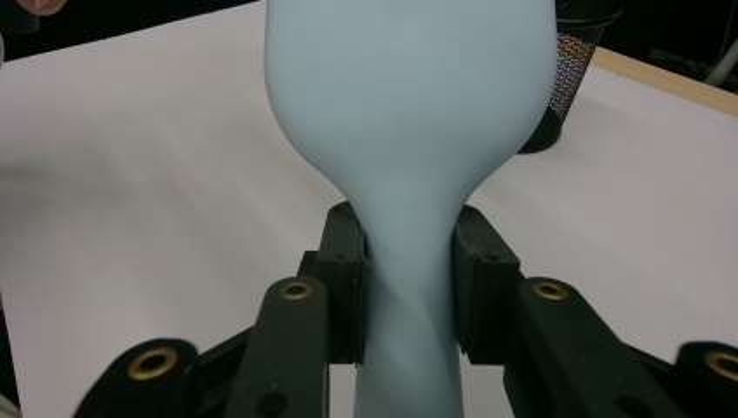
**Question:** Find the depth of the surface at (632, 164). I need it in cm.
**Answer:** 27.6 cm or so.

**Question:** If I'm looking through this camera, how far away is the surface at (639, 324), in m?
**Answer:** The depth is 0.191 m.

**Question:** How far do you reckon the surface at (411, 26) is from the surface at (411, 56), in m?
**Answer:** About 0.006 m, straight-line.

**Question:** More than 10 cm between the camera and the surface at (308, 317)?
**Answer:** No

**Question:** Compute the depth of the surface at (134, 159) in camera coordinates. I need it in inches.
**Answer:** Depth: 11.1 in.

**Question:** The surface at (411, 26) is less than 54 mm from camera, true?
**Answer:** No

